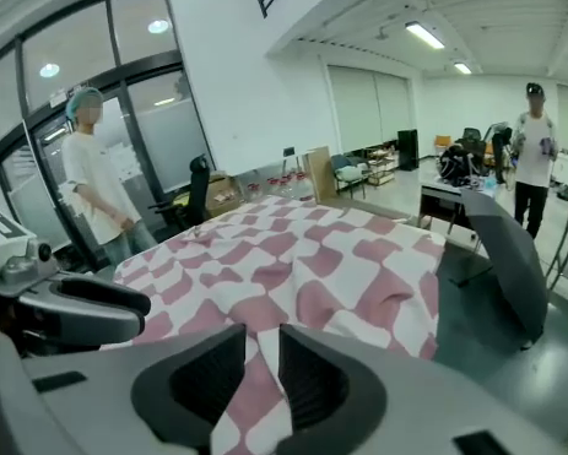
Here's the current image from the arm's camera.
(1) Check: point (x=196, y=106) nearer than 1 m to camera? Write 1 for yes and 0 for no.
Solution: 0
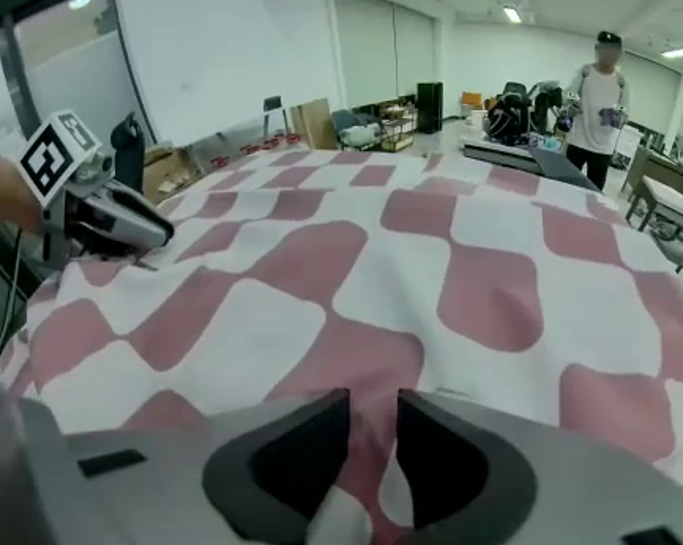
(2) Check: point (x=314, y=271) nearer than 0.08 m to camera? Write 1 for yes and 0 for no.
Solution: 0
